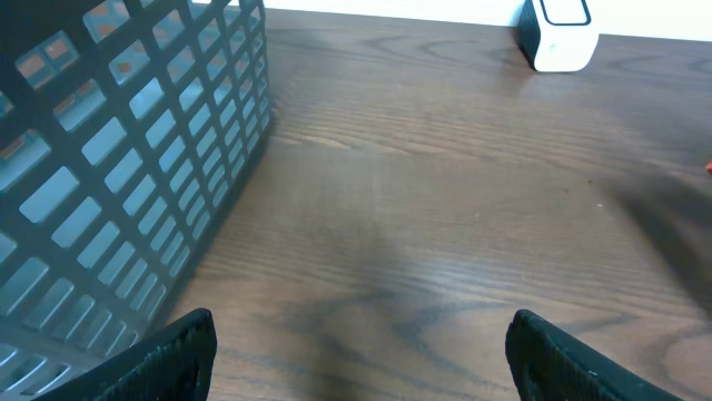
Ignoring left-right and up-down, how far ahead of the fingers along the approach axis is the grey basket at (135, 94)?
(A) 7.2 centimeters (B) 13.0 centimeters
B
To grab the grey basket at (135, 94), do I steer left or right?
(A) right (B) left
B
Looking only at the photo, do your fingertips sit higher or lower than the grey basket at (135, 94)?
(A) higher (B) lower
B
